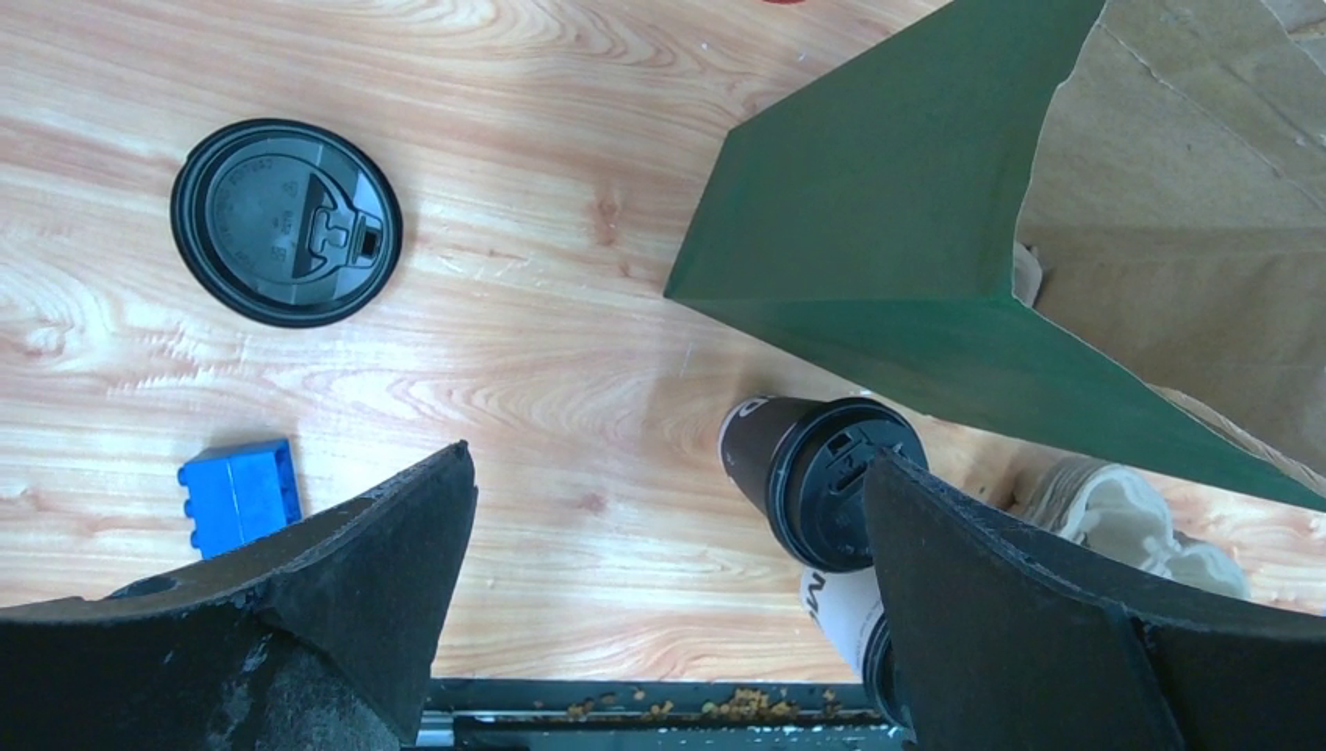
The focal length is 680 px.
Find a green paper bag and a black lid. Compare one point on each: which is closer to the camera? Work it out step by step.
Green paper bag: pixel (1089, 129), depth ≈ 27.2 cm
Black lid: pixel (283, 199), depth ≈ 30.8 cm
Depths: 27.2 < 30.8
Closer: green paper bag
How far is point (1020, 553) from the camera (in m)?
0.090
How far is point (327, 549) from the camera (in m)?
0.087
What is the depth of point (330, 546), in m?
0.088
